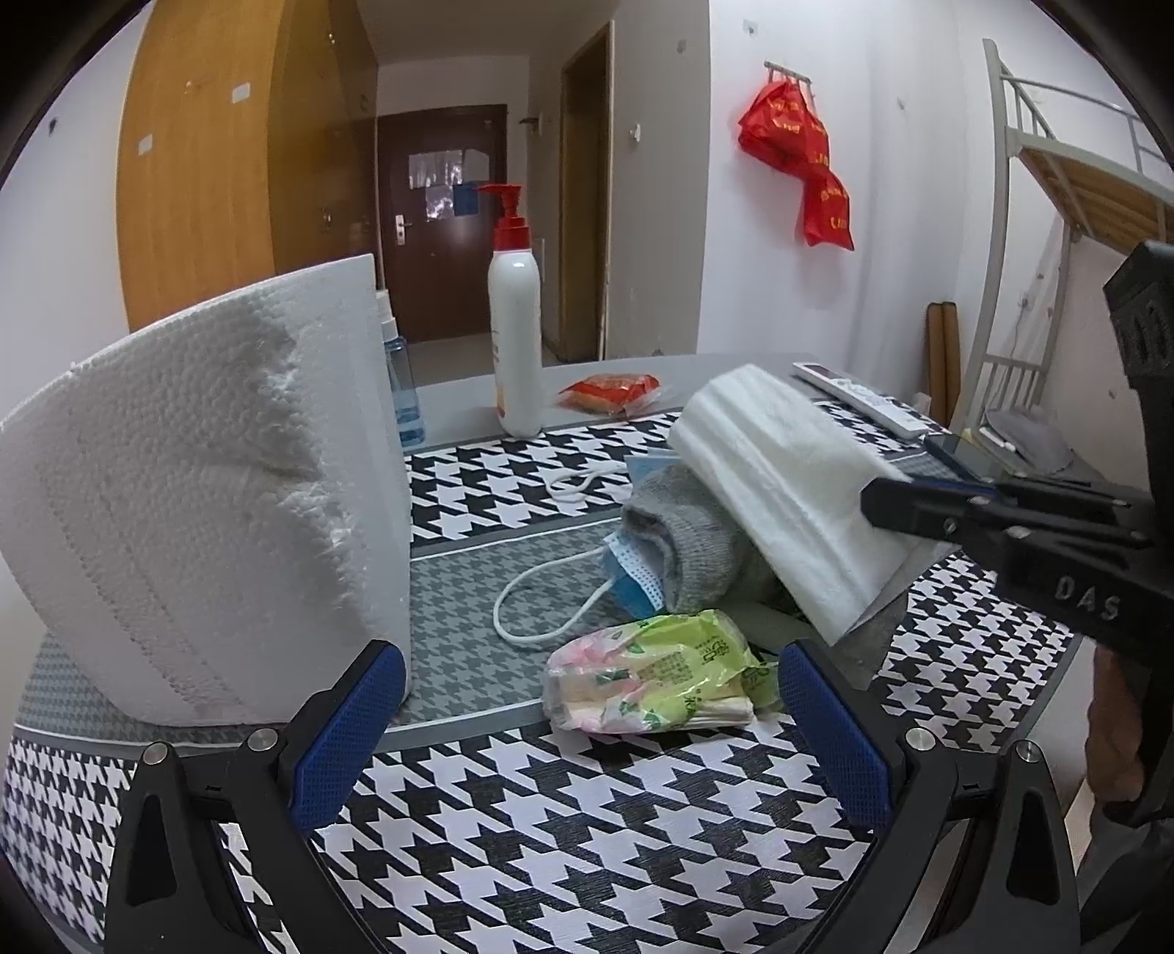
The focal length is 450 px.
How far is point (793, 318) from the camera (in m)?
1.403
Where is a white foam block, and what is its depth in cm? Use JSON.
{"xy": [205, 525], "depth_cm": 9.1}
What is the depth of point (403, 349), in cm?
31.7
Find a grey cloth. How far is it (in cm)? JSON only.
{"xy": [711, 558], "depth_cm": 18.0}
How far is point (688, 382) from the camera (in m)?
0.465
